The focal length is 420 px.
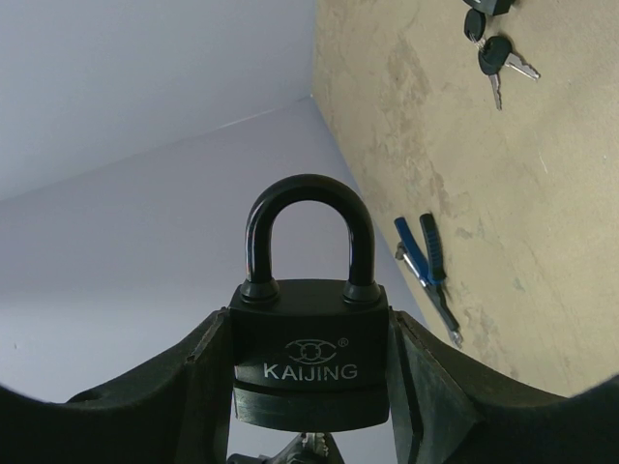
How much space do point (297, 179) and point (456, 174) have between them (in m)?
0.389

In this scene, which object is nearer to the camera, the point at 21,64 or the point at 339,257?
the point at 21,64

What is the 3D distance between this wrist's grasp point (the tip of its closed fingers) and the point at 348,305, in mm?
20

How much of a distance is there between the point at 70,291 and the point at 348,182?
1.902 feet

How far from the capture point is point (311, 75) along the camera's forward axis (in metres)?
0.854

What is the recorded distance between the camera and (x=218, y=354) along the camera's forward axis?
0.112 m

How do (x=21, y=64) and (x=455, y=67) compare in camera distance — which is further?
(x=21, y=64)

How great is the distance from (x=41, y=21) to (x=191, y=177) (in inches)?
14.80

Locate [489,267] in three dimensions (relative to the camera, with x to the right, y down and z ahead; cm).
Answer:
(20.9, 4.1, 48.0)

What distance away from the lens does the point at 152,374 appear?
0.086 meters

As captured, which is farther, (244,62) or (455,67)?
(244,62)

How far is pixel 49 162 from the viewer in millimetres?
810

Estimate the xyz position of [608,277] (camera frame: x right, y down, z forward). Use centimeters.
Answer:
(23.4, 3.6, 31.9)

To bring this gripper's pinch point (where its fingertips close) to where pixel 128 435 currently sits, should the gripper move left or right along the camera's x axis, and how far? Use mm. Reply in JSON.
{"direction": "left", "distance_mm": 27}

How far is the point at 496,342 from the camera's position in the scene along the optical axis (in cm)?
53.4

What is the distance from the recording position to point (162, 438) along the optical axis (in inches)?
2.85

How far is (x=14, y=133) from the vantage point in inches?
27.95

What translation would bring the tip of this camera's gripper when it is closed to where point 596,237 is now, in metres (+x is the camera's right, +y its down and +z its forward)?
(0.219, -0.033, 0.169)

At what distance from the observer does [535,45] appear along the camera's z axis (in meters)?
0.303

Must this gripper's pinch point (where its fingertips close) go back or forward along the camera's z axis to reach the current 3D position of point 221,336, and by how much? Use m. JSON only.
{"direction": "back", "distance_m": 0.029}

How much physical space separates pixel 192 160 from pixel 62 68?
11.86 inches

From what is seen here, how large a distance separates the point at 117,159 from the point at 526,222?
2.596ft

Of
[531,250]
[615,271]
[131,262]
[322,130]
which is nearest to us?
[615,271]

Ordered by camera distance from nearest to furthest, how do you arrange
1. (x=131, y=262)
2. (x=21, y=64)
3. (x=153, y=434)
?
1. (x=153, y=434)
2. (x=21, y=64)
3. (x=131, y=262)

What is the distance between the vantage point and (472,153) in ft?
1.401

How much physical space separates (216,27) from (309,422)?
2.181ft

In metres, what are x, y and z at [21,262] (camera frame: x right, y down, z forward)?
(-0.556, 0.059, 0.814)
